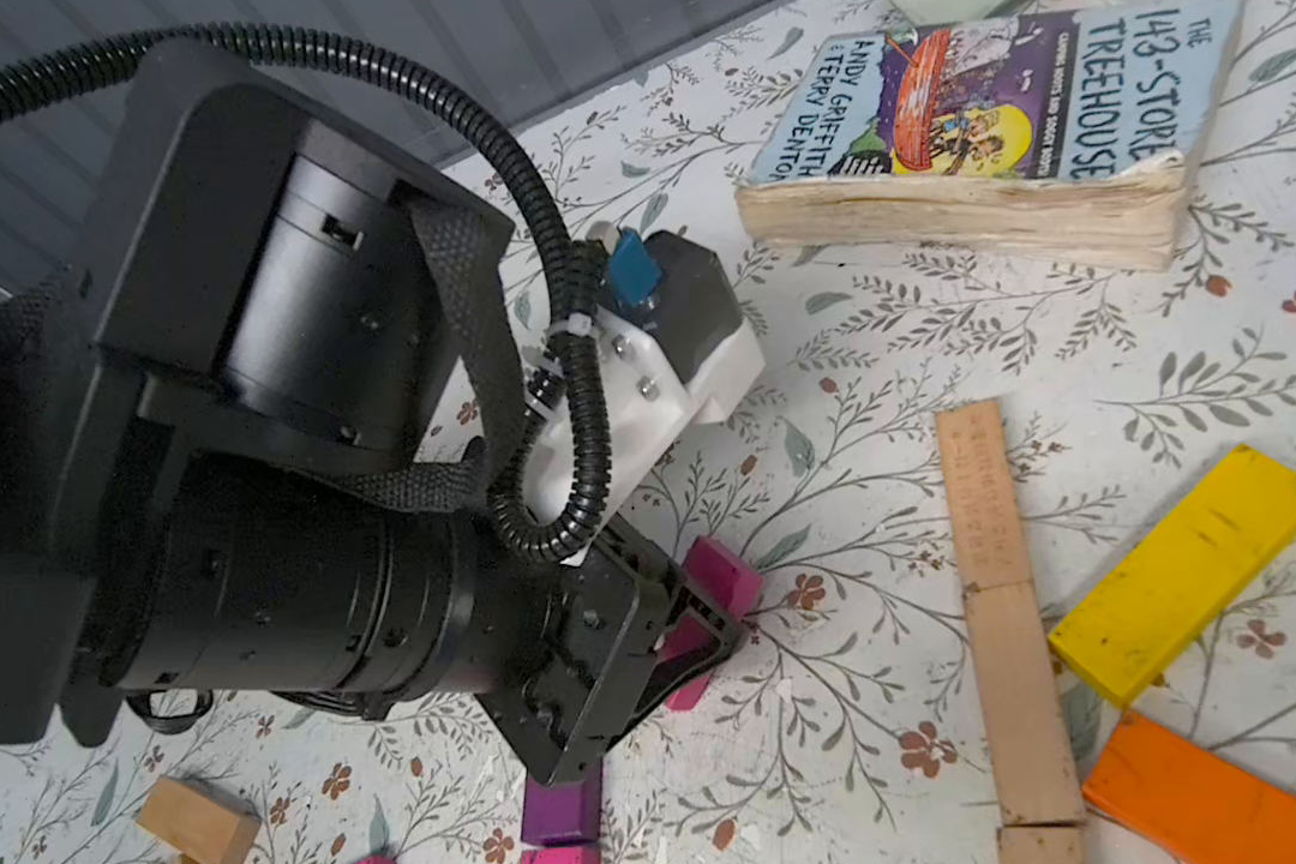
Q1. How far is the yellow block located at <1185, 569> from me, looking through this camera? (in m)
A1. 0.263 meters

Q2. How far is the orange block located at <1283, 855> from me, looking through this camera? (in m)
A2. 0.221 meters

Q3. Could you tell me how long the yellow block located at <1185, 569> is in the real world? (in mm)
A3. 93 millimeters

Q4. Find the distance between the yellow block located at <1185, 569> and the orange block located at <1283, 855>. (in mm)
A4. 82 millimeters

